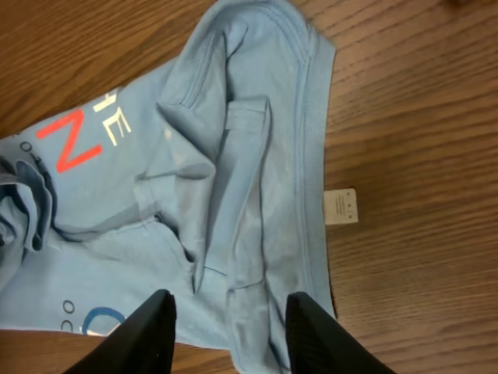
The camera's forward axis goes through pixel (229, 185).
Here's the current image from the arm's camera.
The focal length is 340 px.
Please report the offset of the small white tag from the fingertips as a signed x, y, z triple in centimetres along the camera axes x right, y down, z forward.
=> [8.3, -2.1, 15.9]
